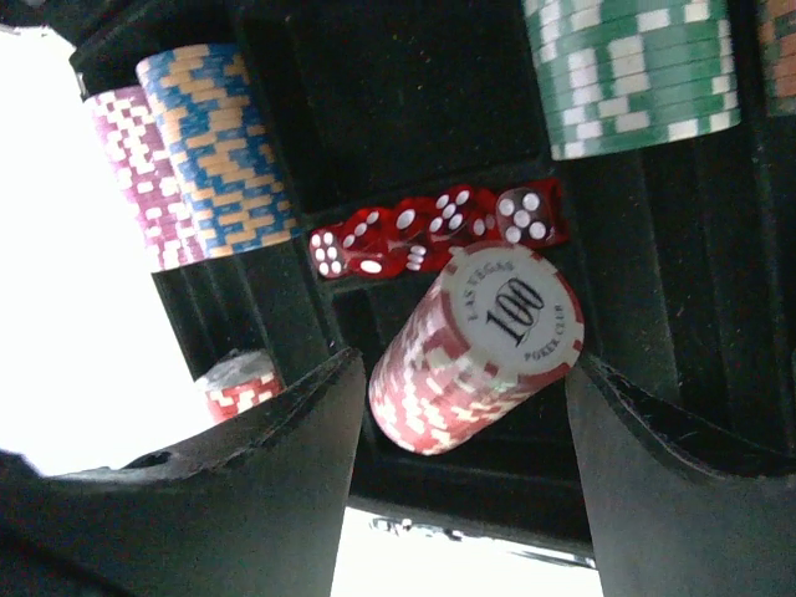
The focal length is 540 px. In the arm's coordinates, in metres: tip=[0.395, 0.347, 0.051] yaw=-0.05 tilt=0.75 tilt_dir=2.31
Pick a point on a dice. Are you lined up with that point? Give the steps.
Dice: pixel (323, 243)
Going straight down, the gripper lands at: (463, 363)
Error right in the image ~ -0.064 m
Error up in the image ~ 0.023 m
Image right, in the arm's axes = (cos(yaw), sin(yaw)) = (cos(-0.05), sin(-0.05)) = (0.999, -0.050)
Image up, in the arm's axes = (-sin(yaw), cos(yaw)) = (0.050, 0.999)
Move = error right * image right + error up * image up = -0.064 * (0.999, -0.050) + 0.023 * (0.050, 0.999) = (-0.063, 0.026) m
New position = tip + move = (0.395, 0.347) + (-0.063, 0.026) = (0.332, 0.373) m
Length of the move = sqrt((-0.063)**2 + 0.026**2) = 0.068 m
Lined up (within 0.02 m)? 0.068 >= 0.02, so no
